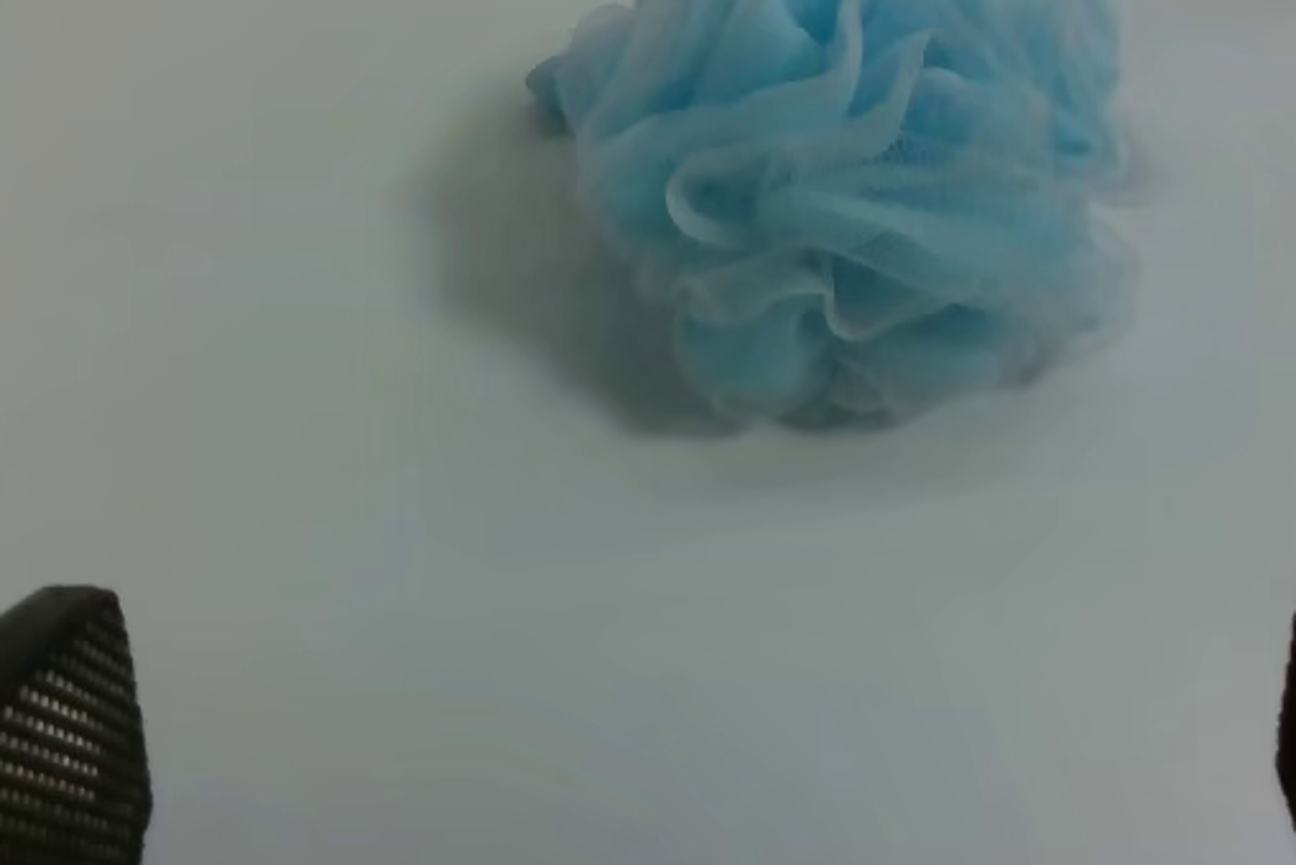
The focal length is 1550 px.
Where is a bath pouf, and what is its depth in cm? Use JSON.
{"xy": [850, 136], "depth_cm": 34.2}
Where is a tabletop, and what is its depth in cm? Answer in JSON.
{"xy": [177, 213], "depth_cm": 45.2}
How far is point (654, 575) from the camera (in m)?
0.39
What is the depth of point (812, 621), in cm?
38.0
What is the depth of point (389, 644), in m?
0.38
